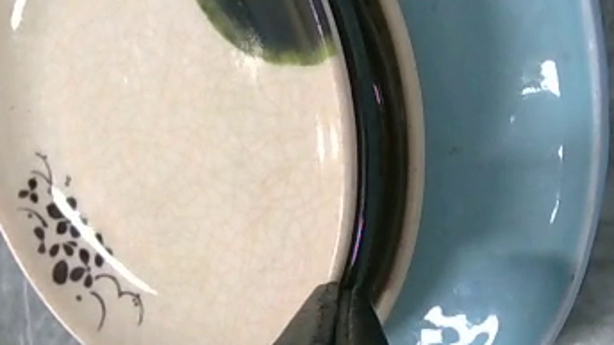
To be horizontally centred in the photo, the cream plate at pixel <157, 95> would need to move right.
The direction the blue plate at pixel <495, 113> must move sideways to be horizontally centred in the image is left.
